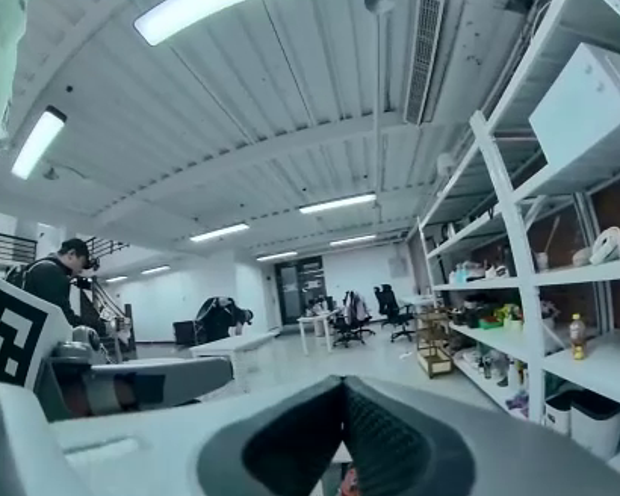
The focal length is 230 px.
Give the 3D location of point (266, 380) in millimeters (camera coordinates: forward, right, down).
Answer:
(3084, -685, 1953)

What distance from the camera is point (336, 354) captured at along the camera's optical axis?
400.0cm

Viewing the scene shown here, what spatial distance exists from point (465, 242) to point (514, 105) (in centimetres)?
148.4

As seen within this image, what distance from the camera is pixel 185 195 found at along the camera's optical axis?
11.143ft

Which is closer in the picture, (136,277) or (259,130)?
(259,130)

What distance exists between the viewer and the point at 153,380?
0.130 meters

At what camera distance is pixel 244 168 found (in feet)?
9.782

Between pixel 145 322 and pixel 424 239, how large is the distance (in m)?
6.647

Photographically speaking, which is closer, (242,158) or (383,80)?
(383,80)

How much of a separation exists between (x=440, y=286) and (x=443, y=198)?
1030mm

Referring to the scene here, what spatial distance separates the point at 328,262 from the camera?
17.268 feet

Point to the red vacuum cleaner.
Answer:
[345,495]

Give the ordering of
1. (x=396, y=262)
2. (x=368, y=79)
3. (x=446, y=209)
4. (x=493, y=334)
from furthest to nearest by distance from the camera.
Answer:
(x=396, y=262), (x=446, y=209), (x=368, y=79), (x=493, y=334)

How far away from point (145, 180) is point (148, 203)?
417mm

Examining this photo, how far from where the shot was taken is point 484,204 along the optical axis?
6.639 feet

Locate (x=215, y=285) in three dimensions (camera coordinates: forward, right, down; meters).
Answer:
(5.057, -2.173, 0.825)

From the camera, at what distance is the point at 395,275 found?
4.911 meters

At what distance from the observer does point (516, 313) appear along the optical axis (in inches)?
46.52
